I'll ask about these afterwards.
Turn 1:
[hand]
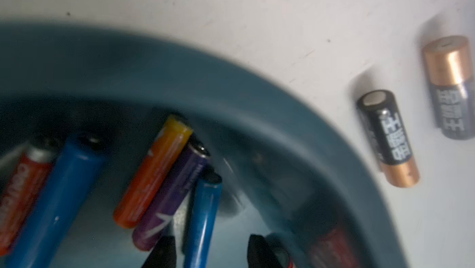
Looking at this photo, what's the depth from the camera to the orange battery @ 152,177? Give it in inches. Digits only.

3

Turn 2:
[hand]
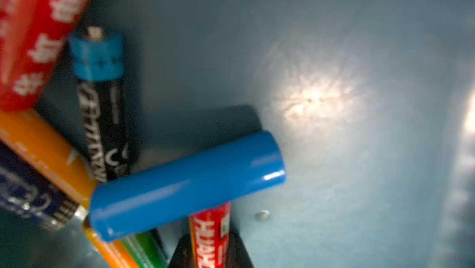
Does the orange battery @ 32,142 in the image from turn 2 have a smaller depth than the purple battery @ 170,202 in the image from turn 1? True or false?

true

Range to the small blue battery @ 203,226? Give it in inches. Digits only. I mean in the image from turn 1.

4

